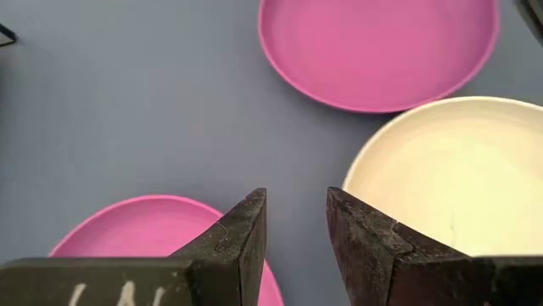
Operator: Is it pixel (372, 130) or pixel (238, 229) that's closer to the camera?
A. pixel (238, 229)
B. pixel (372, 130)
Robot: A
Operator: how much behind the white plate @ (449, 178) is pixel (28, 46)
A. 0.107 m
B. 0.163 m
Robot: A
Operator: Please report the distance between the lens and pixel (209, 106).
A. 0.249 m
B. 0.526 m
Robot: A
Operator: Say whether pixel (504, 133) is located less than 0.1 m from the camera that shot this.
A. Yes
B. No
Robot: B
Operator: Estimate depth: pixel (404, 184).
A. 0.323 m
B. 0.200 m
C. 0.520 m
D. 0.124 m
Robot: B
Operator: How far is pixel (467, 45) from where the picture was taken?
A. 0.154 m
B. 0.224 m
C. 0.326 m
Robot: B
